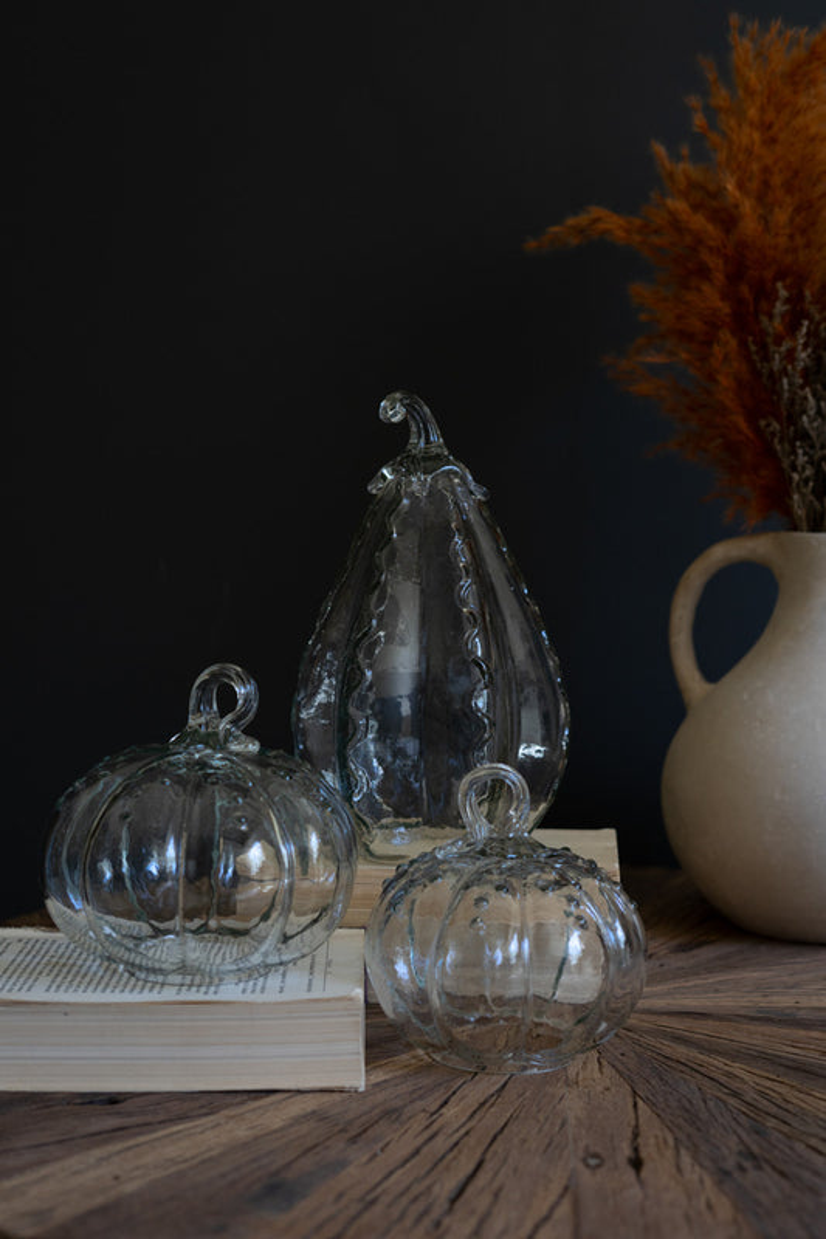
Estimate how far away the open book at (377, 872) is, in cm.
84.8
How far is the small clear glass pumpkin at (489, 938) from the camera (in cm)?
61.4
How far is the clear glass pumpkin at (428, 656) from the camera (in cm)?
84.3
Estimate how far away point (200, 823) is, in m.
0.645
